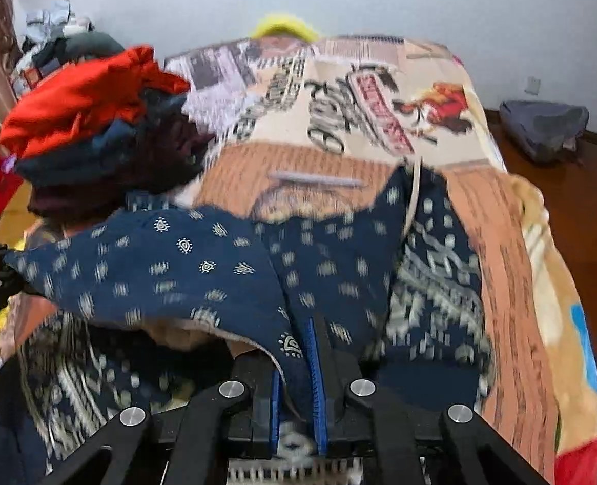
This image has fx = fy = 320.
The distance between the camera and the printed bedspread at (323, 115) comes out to 50 centimetres.
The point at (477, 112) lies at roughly 53 centimetres from the camera.
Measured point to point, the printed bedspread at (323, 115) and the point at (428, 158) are 19 centimetres apart.
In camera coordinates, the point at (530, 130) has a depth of 102 centimetres.
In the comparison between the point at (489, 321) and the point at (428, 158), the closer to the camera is the point at (489, 321).
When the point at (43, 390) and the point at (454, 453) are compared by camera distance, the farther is the point at (43, 390).
